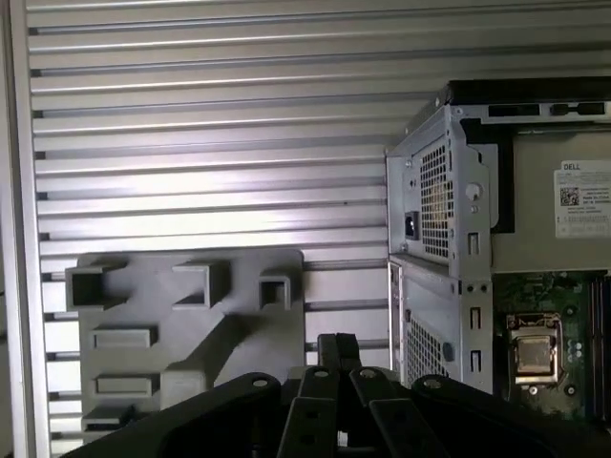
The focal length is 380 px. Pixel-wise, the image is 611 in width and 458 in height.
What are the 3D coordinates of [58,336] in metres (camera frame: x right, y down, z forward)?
(-0.244, 0.102, 0.369)

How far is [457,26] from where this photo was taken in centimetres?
35.2

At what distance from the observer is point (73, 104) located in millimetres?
363

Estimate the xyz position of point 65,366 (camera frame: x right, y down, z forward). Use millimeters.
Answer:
(-238, 132, 369)

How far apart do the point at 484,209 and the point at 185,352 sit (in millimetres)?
294

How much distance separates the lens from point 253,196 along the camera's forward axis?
36.2 centimetres

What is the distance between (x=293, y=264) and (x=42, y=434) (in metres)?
0.30

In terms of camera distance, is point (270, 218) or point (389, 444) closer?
point (389, 444)

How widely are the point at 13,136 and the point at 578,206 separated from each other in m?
0.47

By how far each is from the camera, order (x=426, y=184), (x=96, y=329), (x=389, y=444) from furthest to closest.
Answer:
(x=96, y=329)
(x=426, y=184)
(x=389, y=444)

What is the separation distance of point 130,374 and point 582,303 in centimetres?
43.4

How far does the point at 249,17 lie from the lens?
0.36 metres

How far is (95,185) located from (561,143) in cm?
38.0

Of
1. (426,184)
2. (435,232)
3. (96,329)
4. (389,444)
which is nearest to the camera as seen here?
(389,444)

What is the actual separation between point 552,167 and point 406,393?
165 mm

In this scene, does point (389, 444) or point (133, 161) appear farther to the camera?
point (133, 161)

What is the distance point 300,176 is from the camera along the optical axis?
1.182 feet

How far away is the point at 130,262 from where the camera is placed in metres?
0.36

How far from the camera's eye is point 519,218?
0.20 metres

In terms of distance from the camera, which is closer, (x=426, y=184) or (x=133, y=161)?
(x=426, y=184)

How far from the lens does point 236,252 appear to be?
1.177ft

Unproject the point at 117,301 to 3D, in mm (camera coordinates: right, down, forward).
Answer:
(-175, 63, 348)

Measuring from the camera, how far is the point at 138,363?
1.181ft
